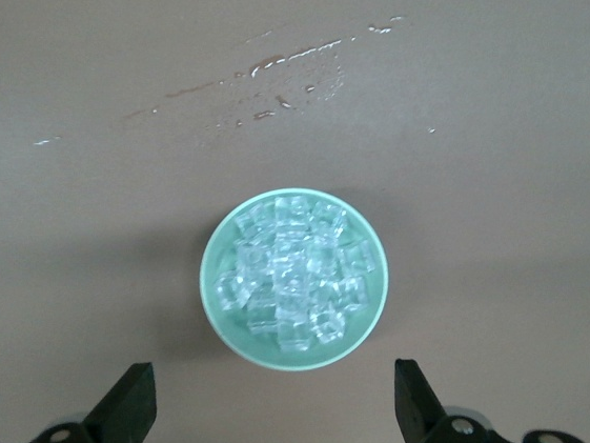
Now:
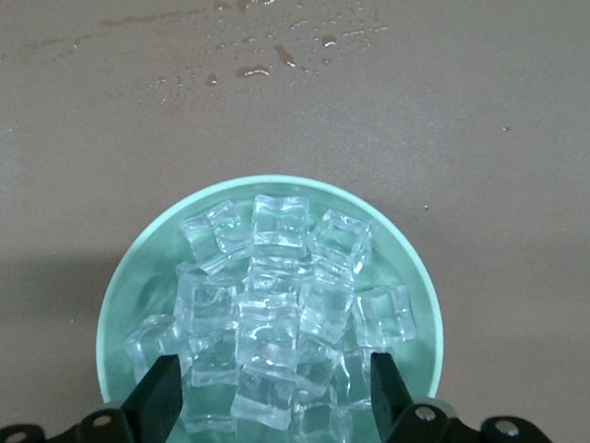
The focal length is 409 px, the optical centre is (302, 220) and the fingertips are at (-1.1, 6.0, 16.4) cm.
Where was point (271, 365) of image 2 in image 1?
[294, 291]
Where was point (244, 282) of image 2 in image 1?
[274, 247]
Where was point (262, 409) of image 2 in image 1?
[292, 315]
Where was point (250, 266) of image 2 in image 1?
[276, 238]
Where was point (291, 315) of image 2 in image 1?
[302, 263]
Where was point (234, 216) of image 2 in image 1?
[264, 211]
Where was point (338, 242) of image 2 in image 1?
[326, 219]
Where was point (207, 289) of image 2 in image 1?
[254, 254]
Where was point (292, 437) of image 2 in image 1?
[311, 329]
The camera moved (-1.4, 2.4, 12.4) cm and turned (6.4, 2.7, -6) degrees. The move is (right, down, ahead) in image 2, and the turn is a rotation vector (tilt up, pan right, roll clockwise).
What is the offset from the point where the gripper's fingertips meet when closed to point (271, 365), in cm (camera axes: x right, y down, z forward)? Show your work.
Match in image 1: (294, 291)
Lens distortion: small
Corrected for the turn = (294, 291) rotated by (-6.4, -2.7, 6) degrees = (264, 337)
Parallax in y = 337 − 365 = -28 px
Pixels from centre = 337 − 220 = 117 px
Depth = (focal length × move down − pixels from centre × move ahead) / parallax = (409 × 2.4 − 117 × 12.4) / (-28) = (981.6 − 1450.8) / (-28) = -469.2 / (-28) = 16.8 cm
Right of the camera = (x − centre x) × depth / focal length = (271 − 302) × 16.8 / 409 = -1.3 cm
Down from the camera = (y − centre y) × depth / focal length = (365 − 220) × 16.8 / 409 = 6.0 cm
From the fingertips = (right, down, depth) − fingertips = (-1.3, 6.0, 16.8) − (-1.1, 6.0, 16.4) = (-0.2, 0.0, 0.4) cm
Between the fingers? yes
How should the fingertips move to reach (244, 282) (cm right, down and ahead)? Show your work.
Match in image 1: (274, 247)
Lens distortion: small
Corrected for the turn = (274, 247) rotated by (-6.4, -2.7, 6) degrees = (249, 289)
Parallax in y = 289 − 282 = 7 px, too small to triangulate
Depth ≈ 17.2 cm
Right of the camera = (x − centre x) × depth / focal length = (244 − 302) × 17.2 / 409 = -2.4 cm
Down from the camera = (y − centre y) × depth / focal length = (282 − 220) × 17.2 / 409 = 2.6 cm
From the fingertips = (right, down, depth) − fingertips = (-2.4, 2.6, 17.2) − (-1.1, 6.0, 16.4) = (-1.3, -3.4, 0.8) cm
Between the fingers? no
